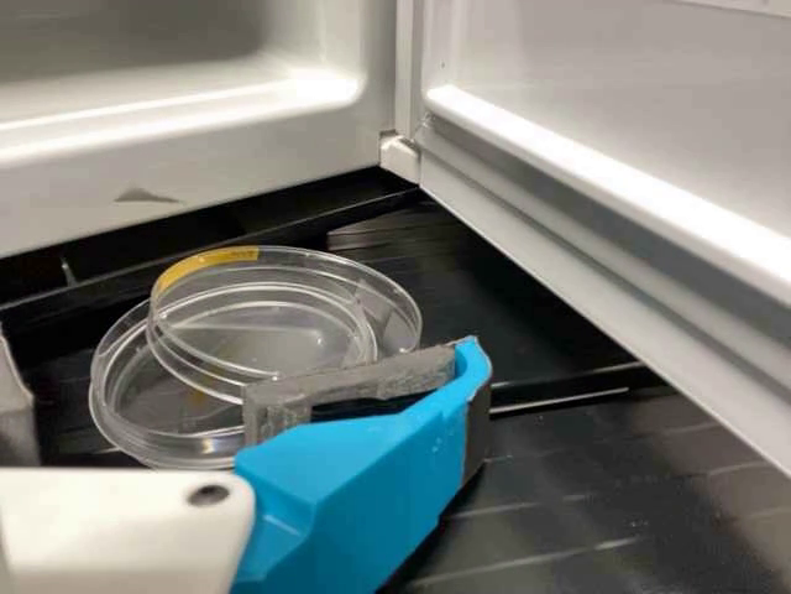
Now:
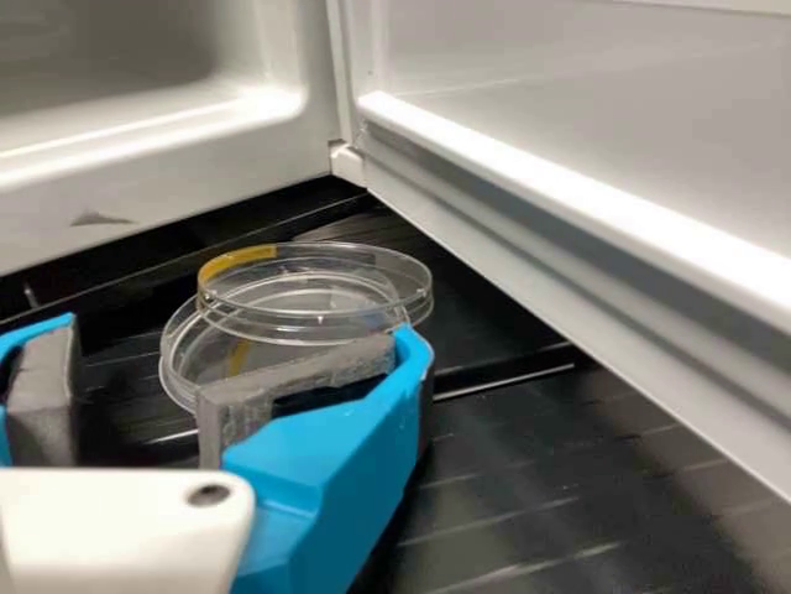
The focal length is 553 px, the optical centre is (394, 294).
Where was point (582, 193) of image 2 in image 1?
[699, 221]
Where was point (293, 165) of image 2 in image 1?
[342, 154]
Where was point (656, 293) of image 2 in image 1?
[779, 341]
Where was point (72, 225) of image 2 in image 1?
[116, 201]
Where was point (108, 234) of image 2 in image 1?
[149, 213]
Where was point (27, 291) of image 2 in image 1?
[64, 266]
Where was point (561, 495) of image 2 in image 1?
[623, 535]
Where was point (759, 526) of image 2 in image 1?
out of view
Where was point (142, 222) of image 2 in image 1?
[188, 202]
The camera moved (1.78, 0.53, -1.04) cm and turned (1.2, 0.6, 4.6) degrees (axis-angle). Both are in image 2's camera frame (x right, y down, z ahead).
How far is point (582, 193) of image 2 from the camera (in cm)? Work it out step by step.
Match in image 1: (699, 221)
Lens distortion: small
With the camera's turn undone = (699, 221) rotated by (-1.2, -0.6, -4.6) degrees = (684, 209)
Disparity in x = 684 - 582 = 102 px
Pixels from centre = 684 - 394 = 290 px
Depth = (focal length * move right - pixels from centre * move ahead) / disparity = (553 * 1.78 - 290 * (-1.04)) / 102 = (984.34 - (-301.6)) / 102 = 1285.94 / 102 = 12.6 cm
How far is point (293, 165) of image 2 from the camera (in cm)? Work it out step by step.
Match in image 1: (342, 154)
Lens distortion: small
With the camera's turn undone = (342, 154) rotated by (-1.2, -0.6, -4.6) degrees = (326, 171)
Disparity in x = 326 - 293 = 33 px
Pixels from centre = 326 - 394 = -68 px
Depth = (focal length * move right - pixels from centre * move ahead) / disparity = (553 * 1.78 - (-68) * (-1.04)) / 33 = (984.34 - 70.72) / 33 = 913.62 / 33 = 27.7 cm
